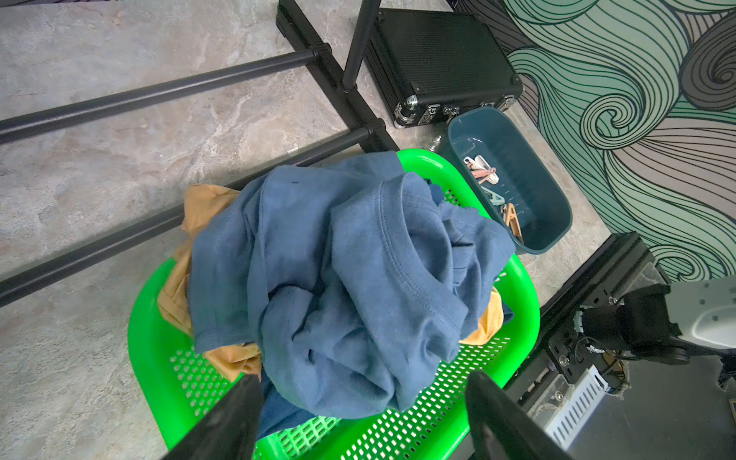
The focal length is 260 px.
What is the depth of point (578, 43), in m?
0.552
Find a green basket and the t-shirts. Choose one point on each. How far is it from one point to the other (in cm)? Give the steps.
Green basket: at (147, 319), depth ≈ 20.3 cm
T-shirts: at (338, 258), depth ≈ 19.2 cm
Difference in the image plane ≈ 15.9 cm
Depth difference = 20.3 − 19.2 = 1.1 cm
Distance = √(difference in the image plane² + depth difference²) = √(15.9² + 1.1²) = 15.9 cm
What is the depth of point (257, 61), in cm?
41.2
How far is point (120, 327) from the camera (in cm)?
27.1
